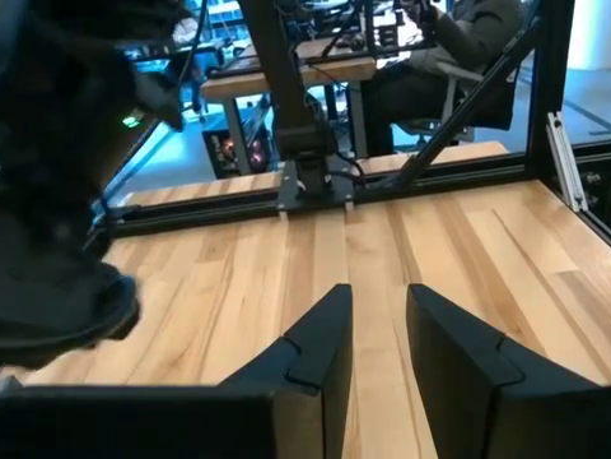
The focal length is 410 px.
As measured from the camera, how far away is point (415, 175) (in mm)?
648

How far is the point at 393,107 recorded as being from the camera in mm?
2121

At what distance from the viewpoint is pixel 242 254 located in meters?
0.606

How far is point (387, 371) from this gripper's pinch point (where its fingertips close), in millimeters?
298

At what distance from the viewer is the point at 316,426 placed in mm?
52

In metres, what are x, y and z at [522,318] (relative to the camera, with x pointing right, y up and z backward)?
(0.220, -0.090, -0.398)

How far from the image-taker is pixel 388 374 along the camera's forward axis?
37.7 cm

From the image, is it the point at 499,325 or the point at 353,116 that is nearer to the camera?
the point at 499,325

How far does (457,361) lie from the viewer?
6.9 cm

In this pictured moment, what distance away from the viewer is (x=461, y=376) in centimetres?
6.8

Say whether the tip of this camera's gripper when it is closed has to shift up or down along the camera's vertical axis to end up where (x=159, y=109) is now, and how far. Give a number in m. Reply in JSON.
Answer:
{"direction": "up", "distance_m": 0.083}

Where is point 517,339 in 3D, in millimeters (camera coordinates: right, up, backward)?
(204, -106, -378)

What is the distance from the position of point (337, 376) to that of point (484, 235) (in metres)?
0.516

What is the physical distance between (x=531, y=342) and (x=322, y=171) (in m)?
0.395

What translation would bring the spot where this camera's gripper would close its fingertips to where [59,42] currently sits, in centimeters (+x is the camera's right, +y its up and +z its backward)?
(-11.7, 9.4, -6.3)

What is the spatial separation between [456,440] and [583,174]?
2.322ft

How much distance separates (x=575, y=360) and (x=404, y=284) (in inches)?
7.52

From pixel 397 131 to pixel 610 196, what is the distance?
1851 millimetres

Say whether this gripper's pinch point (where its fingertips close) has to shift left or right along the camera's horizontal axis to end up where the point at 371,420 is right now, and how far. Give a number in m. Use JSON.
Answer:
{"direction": "right", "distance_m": 0.035}

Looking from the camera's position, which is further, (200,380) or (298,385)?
(200,380)

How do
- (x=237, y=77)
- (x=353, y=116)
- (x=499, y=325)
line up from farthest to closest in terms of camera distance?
(x=353, y=116) → (x=237, y=77) → (x=499, y=325)

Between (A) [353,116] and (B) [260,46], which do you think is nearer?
(B) [260,46]

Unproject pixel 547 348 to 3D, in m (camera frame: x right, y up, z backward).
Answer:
(0.225, -0.111, -0.361)

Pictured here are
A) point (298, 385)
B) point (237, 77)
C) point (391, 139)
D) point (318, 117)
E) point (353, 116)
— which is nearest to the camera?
point (298, 385)

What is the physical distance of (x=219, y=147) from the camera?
254.0 centimetres

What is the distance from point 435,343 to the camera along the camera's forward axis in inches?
3.12

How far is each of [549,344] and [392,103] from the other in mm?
1922
